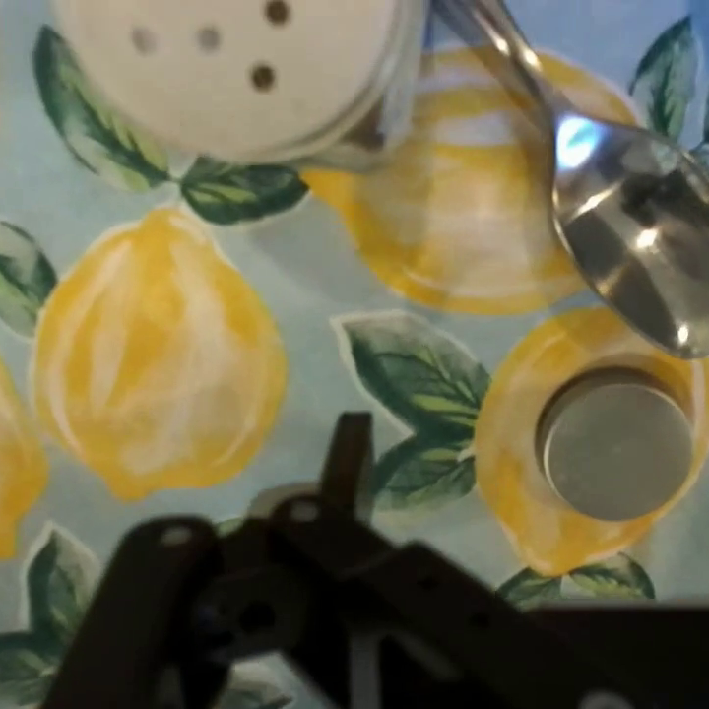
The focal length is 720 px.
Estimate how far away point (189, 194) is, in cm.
18.5
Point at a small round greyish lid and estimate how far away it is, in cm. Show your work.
Location: (613, 426)
Endpoints: (559, 391), (669, 501)
Size in the image = sqrt((669 - 559)^2 + (501 - 391)^2) = 156 px
True size: about 4.4 cm
Distance = focal length * true size / size in the image = 720 * 4.4 / 156 = 20.3 cm
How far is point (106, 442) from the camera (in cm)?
20.6
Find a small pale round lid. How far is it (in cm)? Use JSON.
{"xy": [232, 75], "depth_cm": 8.2}
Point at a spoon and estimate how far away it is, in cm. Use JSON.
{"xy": [653, 232], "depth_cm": 17.0}
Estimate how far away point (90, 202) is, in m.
0.186
